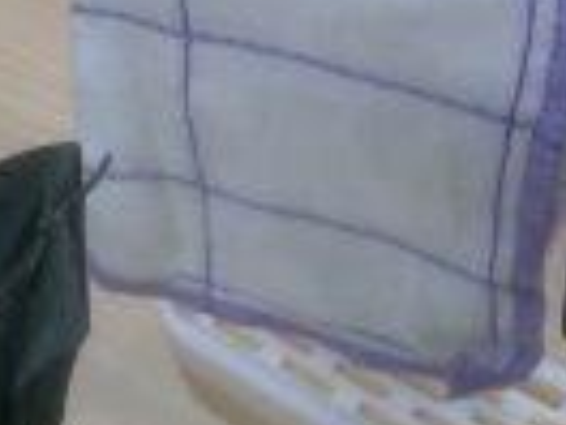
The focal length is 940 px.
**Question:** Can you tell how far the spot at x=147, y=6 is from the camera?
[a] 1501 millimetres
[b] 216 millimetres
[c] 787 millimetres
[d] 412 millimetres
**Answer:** [b] 216 millimetres

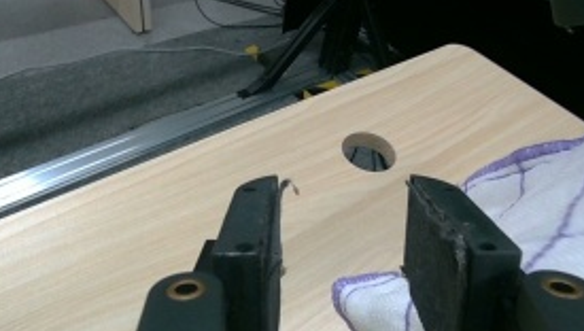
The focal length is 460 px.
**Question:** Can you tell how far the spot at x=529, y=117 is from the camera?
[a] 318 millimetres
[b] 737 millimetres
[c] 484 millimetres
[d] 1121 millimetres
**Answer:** [c] 484 millimetres

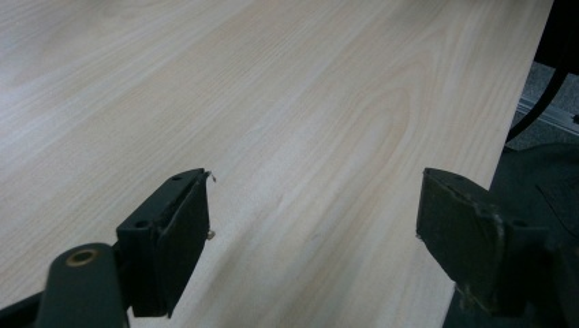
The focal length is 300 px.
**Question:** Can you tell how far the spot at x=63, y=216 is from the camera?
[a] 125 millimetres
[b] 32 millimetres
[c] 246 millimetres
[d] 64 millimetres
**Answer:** [a] 125 millimetres

